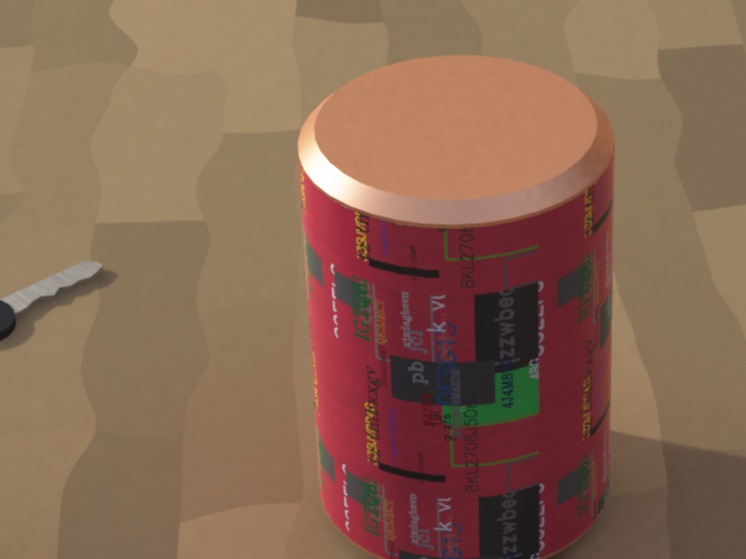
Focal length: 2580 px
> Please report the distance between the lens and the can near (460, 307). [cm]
58.6 cm
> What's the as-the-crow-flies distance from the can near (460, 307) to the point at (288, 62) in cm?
28.4 cm
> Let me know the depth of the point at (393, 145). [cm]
59.5 cm
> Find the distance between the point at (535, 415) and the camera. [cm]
60.8 cm
